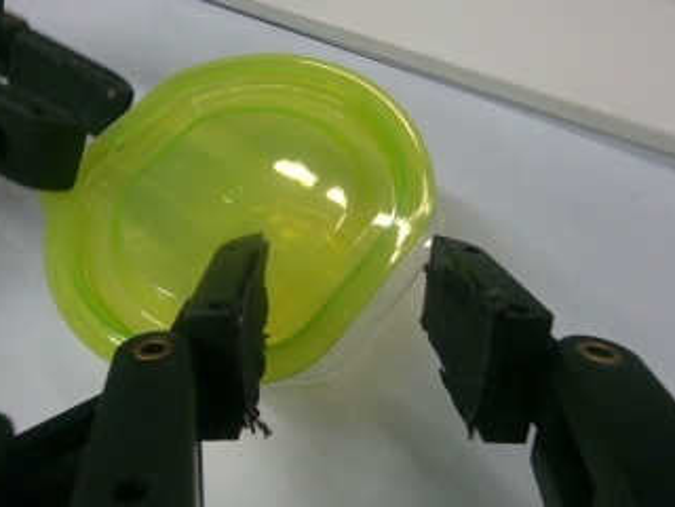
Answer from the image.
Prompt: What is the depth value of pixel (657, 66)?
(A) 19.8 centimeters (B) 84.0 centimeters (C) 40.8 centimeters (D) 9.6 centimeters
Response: (A)

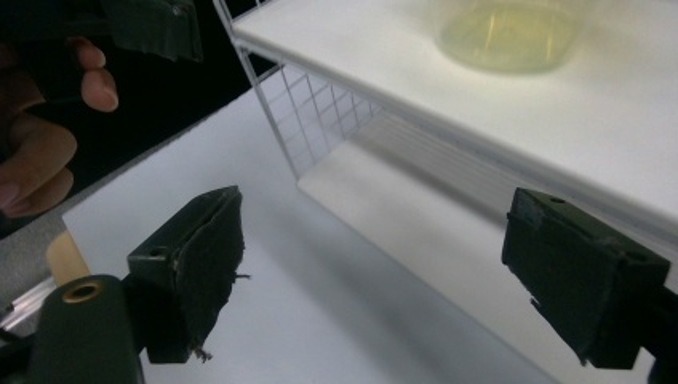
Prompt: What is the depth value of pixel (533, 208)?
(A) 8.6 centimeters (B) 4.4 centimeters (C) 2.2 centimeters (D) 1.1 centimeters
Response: (A)

